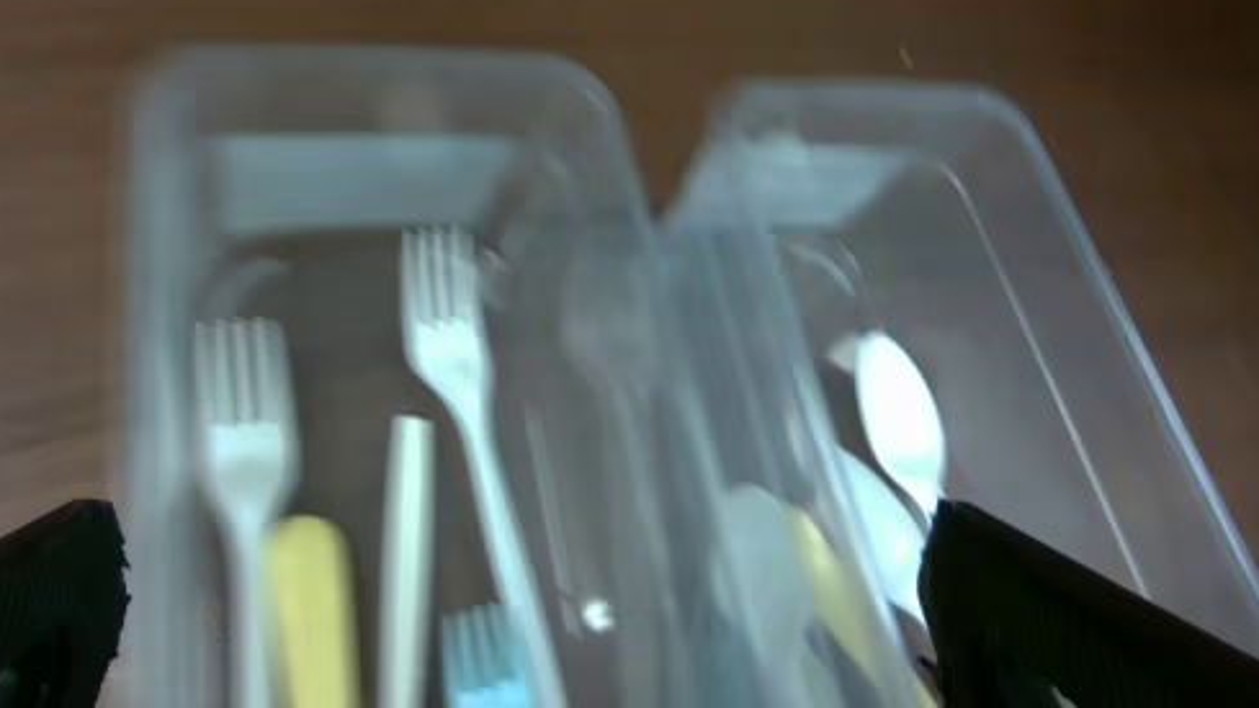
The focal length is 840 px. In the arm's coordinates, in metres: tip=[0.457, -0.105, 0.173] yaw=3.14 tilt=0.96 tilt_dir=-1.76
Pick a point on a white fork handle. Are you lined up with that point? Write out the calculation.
White fork handle: pixel (505, 544)
Going straight down, the gripper lands at: (358, 628)
Error right in the picture ≈ 0.045 m
Error up in the picture ≈ 0.026 m
Picture right, in the arm's axes = (cos(yaw), sin(yaw)) = (cos(3.14), sin(3.14)) = (-1.000, 0.002)
Picture up, in the arm's axes = (-sin(yaw), cos(yaw)) = (-0.002, -1.000)
Move = error right × picture right + error up × picture up = 0.045 × (-1.000, 0.002) + 0.026 × (-0.002, -1.000) = (-0.045, -0.026) m
Goal = tip + move = (0.457, -0.105) + (-0.045, -0.026) = (0.412, -0.131) m
Length of the move = √((-0.045)² + (-0.026)²) = 0.052 m
Lined up (within 0.02 m)? 0.052 ≥ 0.02, so no
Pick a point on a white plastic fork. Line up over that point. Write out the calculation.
White plastic fork: pixel (243, 369)
Going straight down, the gripper lands at: (358, 628)
Error right in the picture ≈ -0.046 m
Error up in the picture ≈ 0.076 m
Picture right, in the arm's axes = (cos(yaw), sin(yaw)) = (cos(3.14), sin(3.14)) = (-1.000, 0.002)
Picture up, in the arm's axes = (-sin(yaw), cos(yaw)) = (-0.002, -1.000)
Move = error right × picture right + error up × picture up = -0.046 × (-1.000, 0.002) + 0.076 × (-0.002, -1.000) = (0.046, -0.076) m
Goal = tip + move = (0.457, -0.105) + (0.046, -0.076) = (0.503, -0.181) m
Length of the move = √(0.046² + (-0.076)²) = 0.089 m
Already lined up (within 0.02 m)? 0.089 ≥ 0.02, so no
